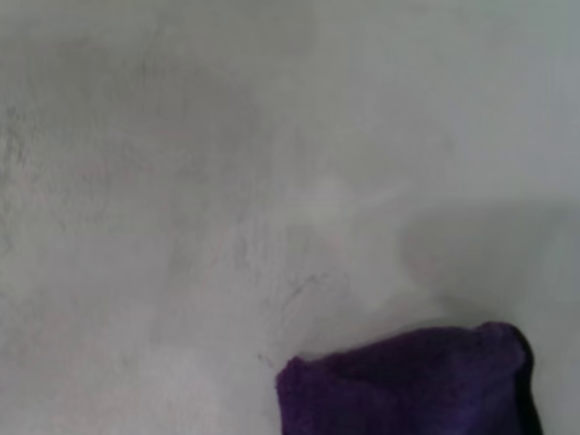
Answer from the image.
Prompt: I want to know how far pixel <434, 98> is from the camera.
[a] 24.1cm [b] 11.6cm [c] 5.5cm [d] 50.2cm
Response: a

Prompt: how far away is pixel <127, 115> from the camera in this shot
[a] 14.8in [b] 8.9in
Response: b

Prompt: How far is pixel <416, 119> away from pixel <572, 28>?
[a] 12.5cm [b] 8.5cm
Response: b

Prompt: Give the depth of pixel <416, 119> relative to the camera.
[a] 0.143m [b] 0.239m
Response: b

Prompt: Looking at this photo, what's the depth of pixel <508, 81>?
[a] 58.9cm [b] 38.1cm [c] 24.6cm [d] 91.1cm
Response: c

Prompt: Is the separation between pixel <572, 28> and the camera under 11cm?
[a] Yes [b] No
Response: b

